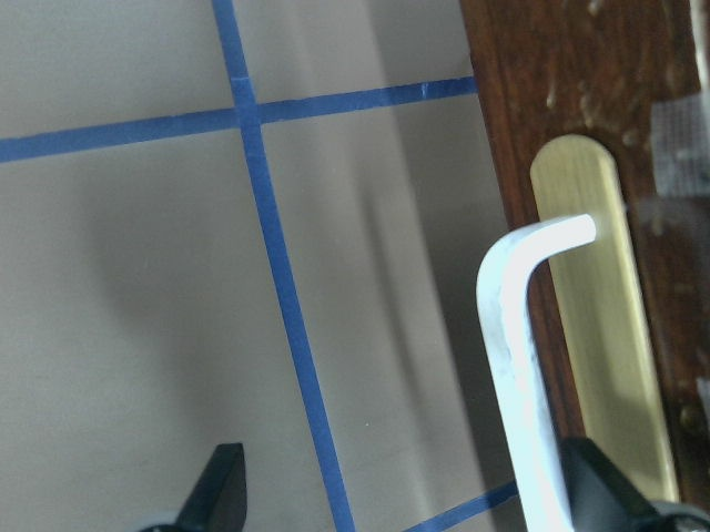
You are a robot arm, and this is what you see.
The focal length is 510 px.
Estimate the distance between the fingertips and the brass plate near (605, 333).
approx. 72 mm
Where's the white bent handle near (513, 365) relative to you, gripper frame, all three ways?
right 30 mm, then up 33 mm, then back 17 mm
